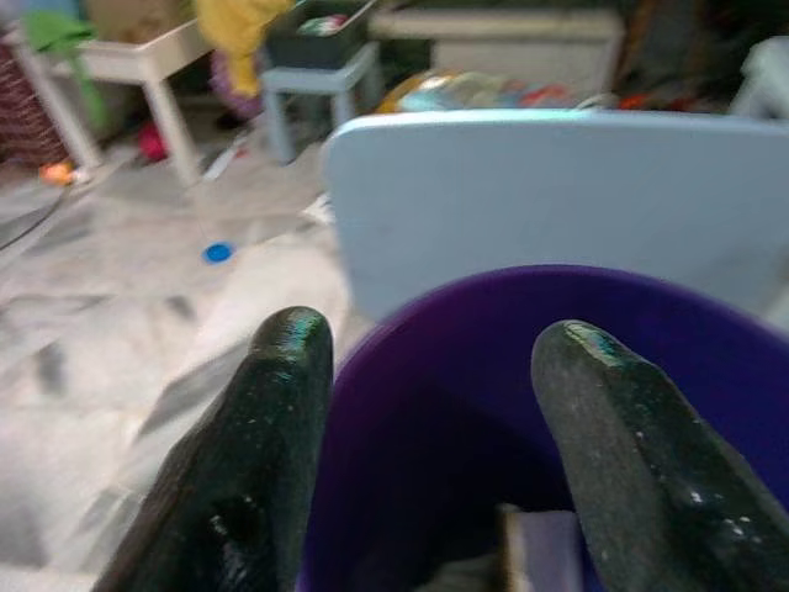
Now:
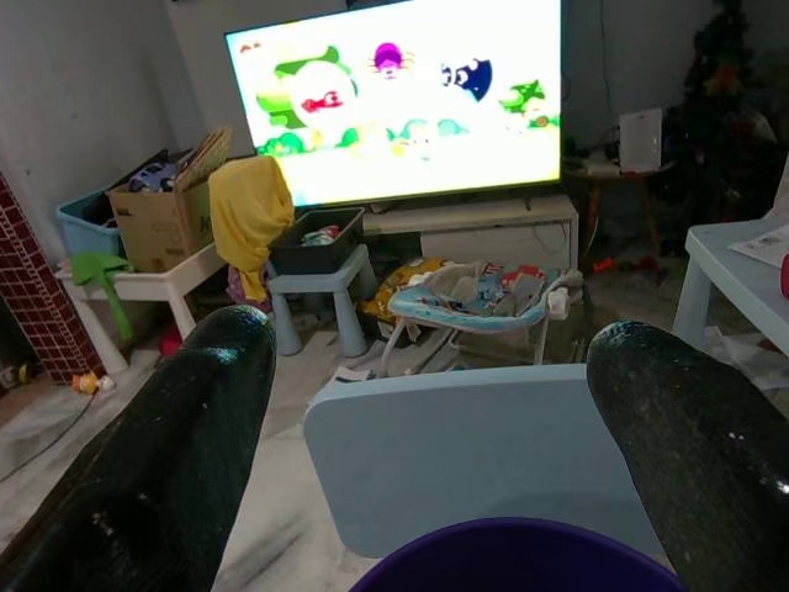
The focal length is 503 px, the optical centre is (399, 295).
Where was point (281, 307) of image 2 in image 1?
[274, 109]
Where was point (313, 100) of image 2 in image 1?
out of view
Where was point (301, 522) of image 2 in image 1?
hidden
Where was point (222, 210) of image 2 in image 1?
out of view
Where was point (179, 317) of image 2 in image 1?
[158, 105]
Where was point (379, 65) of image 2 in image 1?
out of view
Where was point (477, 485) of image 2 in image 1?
[520, 253]
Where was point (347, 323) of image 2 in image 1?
hidden
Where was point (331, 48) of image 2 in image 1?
out of view
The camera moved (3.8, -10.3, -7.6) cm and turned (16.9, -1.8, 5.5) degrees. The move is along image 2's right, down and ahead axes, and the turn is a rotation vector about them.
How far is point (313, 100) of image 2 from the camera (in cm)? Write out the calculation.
Same point in image 1: out of view, so can't triangulate
Estimated depth ≈ 179.2 cm
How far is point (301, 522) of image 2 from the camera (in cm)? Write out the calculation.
Same point in image 1: hidden, so can't triangulate
Estimated depth ≈ 108.9 cm
